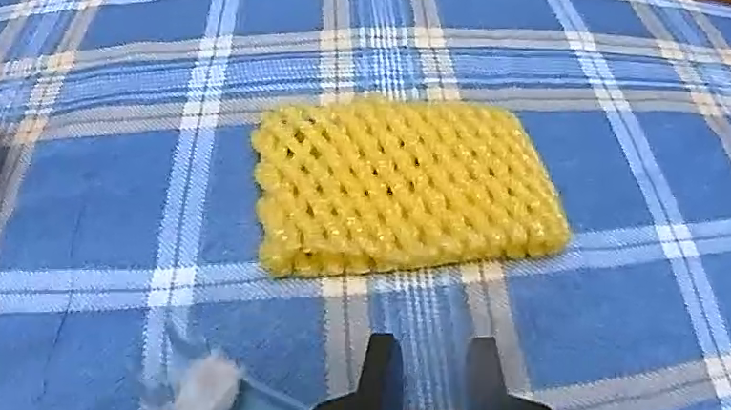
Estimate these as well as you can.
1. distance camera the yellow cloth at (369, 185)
about 15.9 cm
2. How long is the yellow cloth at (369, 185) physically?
about 8.1 cm
